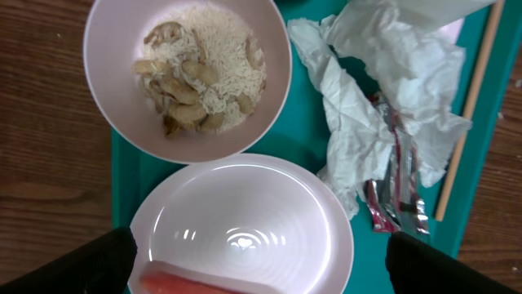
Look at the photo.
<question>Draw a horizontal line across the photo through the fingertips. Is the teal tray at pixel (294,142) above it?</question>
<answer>Yes</answer>
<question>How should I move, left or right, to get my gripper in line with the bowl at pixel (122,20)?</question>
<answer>Left</answer>
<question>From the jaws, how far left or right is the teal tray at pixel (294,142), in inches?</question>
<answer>1.1in right</answer>
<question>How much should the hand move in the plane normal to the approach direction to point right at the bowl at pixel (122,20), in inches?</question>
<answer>3.2in left, then 2.8in up</answer>
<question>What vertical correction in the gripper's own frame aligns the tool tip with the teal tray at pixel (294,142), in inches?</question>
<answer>0.8in down</answer>
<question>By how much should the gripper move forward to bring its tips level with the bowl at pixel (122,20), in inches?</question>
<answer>Roughly 4.1in</answer>
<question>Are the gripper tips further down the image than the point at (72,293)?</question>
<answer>No</answer>
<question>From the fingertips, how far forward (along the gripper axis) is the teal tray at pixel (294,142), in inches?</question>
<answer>Roughly 5.0in</answer>
